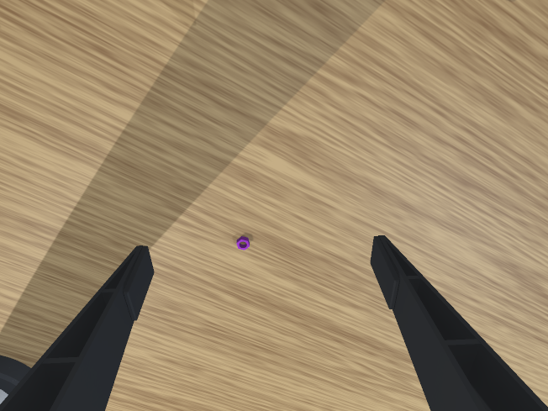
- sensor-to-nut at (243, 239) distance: 0.297 m.
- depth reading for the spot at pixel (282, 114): 0.253 m.
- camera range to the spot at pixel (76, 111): 0.249 m.
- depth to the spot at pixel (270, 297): 0.335 m.
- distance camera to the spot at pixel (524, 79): 0.245 m.
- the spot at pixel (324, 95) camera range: 0.247 m.
